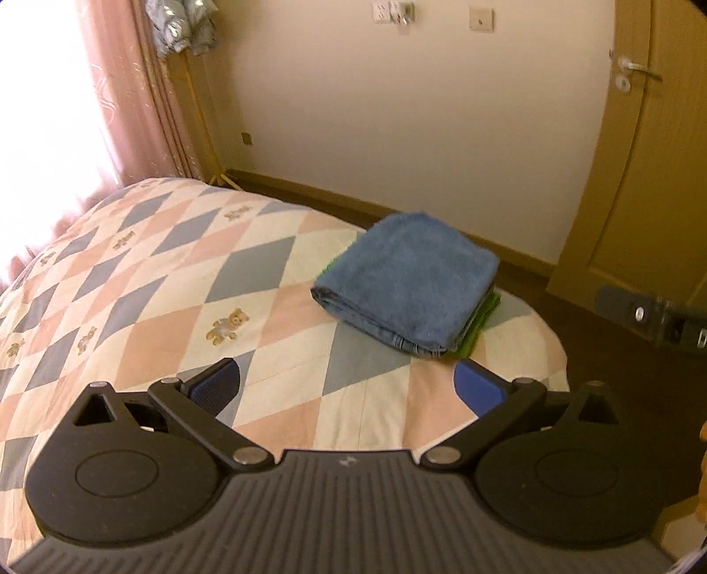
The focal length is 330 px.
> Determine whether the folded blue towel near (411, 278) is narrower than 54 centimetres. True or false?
true
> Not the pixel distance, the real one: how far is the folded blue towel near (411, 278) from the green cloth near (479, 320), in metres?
0.123 metres
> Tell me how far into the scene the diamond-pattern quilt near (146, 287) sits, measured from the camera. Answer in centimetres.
56.5 centimetres
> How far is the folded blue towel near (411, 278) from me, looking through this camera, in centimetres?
49.0 centimetres
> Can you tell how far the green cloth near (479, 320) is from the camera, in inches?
18.5 inches
